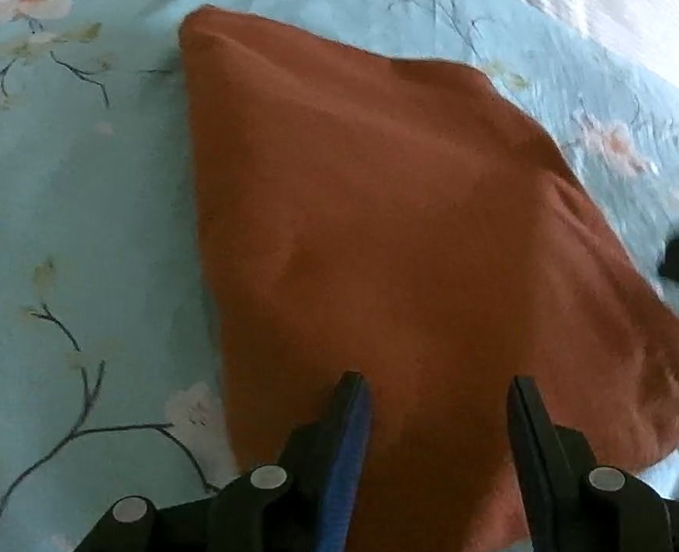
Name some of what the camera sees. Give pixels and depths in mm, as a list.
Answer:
- folded orange cloth [403, 240]: 187 mm

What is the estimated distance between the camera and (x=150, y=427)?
0.485ft

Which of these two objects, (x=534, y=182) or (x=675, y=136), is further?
(x=675, y=136)

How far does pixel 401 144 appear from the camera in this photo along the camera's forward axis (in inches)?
8.96

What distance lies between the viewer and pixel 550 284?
19.5cm

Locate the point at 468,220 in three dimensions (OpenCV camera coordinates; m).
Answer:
(0.057, -0.025, 0.207)

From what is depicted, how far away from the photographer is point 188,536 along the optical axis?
7.3 cm

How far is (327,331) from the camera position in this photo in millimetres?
152

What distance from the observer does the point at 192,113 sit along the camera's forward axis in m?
0.200

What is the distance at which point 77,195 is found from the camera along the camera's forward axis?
0.641ft

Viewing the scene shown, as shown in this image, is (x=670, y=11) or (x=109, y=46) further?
(x=670, y=11)

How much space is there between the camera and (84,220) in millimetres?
189

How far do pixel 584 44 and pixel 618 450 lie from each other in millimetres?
602

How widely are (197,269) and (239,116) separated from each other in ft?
0.215

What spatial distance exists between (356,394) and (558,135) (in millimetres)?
398

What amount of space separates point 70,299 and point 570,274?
0.718 ft

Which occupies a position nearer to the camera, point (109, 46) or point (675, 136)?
point (109, 46)

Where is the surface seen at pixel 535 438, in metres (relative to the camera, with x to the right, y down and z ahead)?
(0.039, 0.034, 0.088)
